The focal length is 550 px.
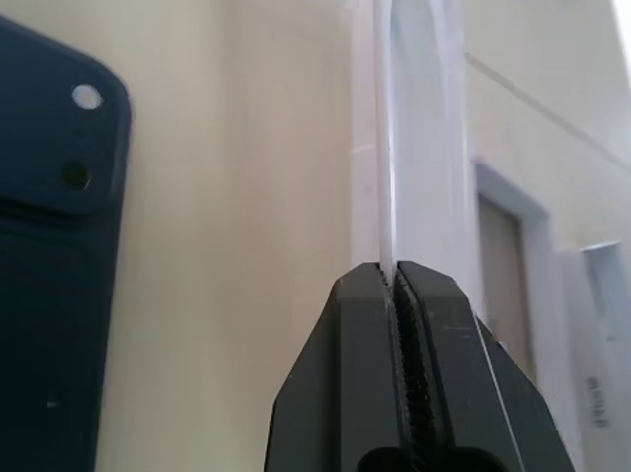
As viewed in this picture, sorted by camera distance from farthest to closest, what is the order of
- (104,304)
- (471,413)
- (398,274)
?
(104,304)
(398,274)
(471,413)

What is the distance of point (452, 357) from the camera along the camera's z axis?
67 mm

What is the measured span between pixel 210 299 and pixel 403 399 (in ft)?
0.325

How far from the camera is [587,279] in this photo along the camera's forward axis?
1.092ft

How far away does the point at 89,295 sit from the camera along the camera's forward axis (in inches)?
4.84

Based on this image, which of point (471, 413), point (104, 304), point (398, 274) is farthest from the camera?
point (104, 304)

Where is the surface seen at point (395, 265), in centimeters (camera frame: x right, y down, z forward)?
(1.4, 0.5, 9.3)

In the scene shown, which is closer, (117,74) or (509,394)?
(509,394)

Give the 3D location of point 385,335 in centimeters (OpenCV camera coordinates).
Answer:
(0.9, 1.3, 7.0)

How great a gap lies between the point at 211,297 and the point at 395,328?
0.292ft

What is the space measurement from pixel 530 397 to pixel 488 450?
0.012 m

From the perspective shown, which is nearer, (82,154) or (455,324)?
(455,324)

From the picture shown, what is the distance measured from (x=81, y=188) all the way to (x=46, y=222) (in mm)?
11

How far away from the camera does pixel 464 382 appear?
0.064 meters

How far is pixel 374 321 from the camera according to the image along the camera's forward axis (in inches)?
2.86

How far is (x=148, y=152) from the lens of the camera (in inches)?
6.05

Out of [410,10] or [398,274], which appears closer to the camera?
[398,274]

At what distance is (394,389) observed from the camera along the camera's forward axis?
0.206 ft

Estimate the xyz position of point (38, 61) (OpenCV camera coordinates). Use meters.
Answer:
(-0.064, -0.040, 0.127)

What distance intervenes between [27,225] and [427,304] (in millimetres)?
88

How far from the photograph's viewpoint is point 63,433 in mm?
112

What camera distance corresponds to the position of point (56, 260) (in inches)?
4.73

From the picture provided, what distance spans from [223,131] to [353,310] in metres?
0.114
